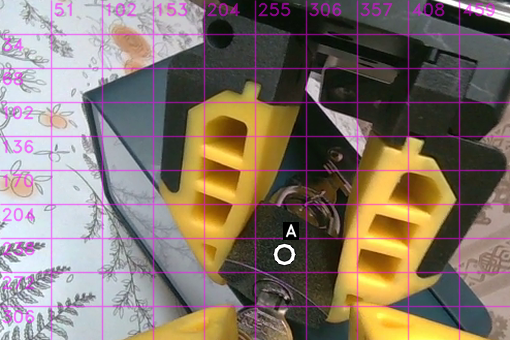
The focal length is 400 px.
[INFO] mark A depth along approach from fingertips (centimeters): 2.2
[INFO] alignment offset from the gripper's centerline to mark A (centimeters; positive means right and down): (-0.2, -0.3)
